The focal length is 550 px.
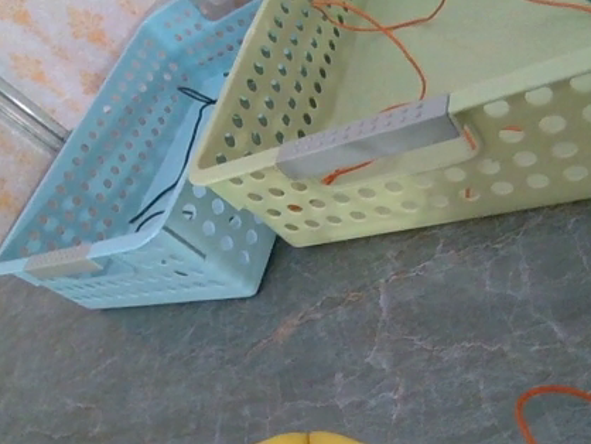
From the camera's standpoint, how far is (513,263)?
9.37 inches

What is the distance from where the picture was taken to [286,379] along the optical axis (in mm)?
281

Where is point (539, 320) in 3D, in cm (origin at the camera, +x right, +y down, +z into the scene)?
(9.7, 3.9, 21.6)

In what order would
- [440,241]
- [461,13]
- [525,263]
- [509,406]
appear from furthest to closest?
[461,13] > [440,241] > [525,263] > [509,406]

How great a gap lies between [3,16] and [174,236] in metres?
0.535

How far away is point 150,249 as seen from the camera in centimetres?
30.2

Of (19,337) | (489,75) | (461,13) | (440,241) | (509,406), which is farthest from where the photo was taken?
(19,337)

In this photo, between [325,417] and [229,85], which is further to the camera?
[229,85]

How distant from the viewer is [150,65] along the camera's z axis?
1.761 feet

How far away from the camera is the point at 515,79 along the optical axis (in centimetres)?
18.0

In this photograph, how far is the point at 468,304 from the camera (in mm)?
240

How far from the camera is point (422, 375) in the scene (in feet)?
0.768

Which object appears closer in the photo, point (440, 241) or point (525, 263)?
point (525, 263)

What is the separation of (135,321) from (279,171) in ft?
0.671

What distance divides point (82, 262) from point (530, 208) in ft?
0.783

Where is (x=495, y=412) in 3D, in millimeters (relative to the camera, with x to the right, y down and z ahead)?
(77, 73, 206)

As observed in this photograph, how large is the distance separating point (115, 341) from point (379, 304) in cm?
22.6

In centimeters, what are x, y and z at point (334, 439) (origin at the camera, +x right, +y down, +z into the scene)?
(0.6, 3.4, 8.5)

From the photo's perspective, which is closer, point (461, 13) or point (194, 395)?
point (194, 395)

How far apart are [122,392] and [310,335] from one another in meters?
0.154

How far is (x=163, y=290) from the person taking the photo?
1.176 feet

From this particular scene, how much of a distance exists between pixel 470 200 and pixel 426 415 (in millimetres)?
96

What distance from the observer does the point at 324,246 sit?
0.321 meters
